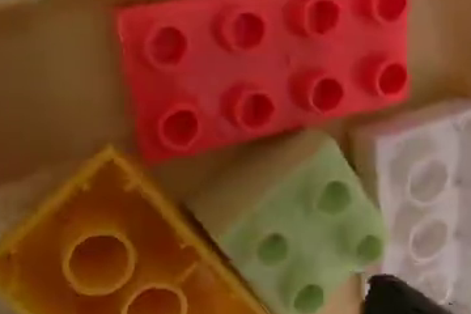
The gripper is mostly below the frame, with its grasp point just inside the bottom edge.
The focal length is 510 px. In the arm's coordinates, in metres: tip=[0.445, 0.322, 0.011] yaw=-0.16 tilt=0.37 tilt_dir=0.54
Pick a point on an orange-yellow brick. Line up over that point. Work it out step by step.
Orange-yellow brick: at (141, 295)
Going straight down, the gripper lands at: (163, 294)
Offset right in the image ≈ -0.003 m
Offset up in the image ≈ -0.001 m
Image right, in the arm's axes = (cos(yaw), sin(yaw)) = (cos(-0.16), sin(-0.16)) = (0.987, -0.159)
Image up, in the arm's axes = (-sin(yaw), cos(yaw)) = (0.159, 0.987)
Move = offset right × image right + offset up × image up = -0.003 × (0.987, -0.159) + (-0.001) × (0.159, 0.987) = (-0.003, -0.001) m
Target = tip + move = (0.445, 0.322) + (-0.003, -0.001) = (0.442, 0.321) m
Distance to move = √((-0.003)² + (-0.001)²) = 0.003 m
Lined up before the move (within 0.02 m)? 0.003 < 0.02, so yes
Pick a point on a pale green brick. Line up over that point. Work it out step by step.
Pale green brick: at (314, 228)
Going straight down, the gripper lands at: (163, 294)
Offset right in the image ≈ 0.035 m
Offset up in the image ≈ 0.008 m
Image right, in the arm's axes = (cos(yaw), sin(yaw)) = (cos(-0.16), sin(-0.16)) = (0.987, -0.159)
Image up, in the arm's axes = (-sin(yaw), cos(yaw)) = (0.159, 0.987)
Move = offset right × image right + offset up × image up = 0.035 × (0.987, -0.159) + 0.008 × (0.159, 0.987) = (0.036, 0.002) m
Target = tip + move = (0.445, 0.322) + (0.036, 0.002) = (0.481, 0.324) m
Distance to move = √(0.036² + 0.002²) = 0.036 m
Lined up before the move (within 0.02 m)? 0.036 ≥ 0.02, so no
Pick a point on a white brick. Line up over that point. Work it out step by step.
White brick: at (427, 196)
Going straight down, the gripper lands at: (163, 294)
Offset right in the image ≈ 0.071 m
Offset up in the image ≈ 0.008 m
Image right, in the arm's axes = (cos(yaw), sin(yaw)) = (cos(-0.16), sin(-0.16)) = (0.987, -0.159)
Image up, in the arm's axes = (-sin(yaw), cos(yaw)) = (0.159, 0.987)
Move = offset right × image right + offset up × image up = 0.071 × (0.987, -0.159) + 0.008 × (0.159, 0.987) = (0.071, -0.003) m
Target = tip + move = (0.445, 0.322) + (0.071, -0.003) = (0.516, 0.319) m
Distance to move = √(0.071² + (-0.003)²) = 0.071 m
Lined up before the move (within 0.02 m)? 0.071 ≥ 0.02, so no
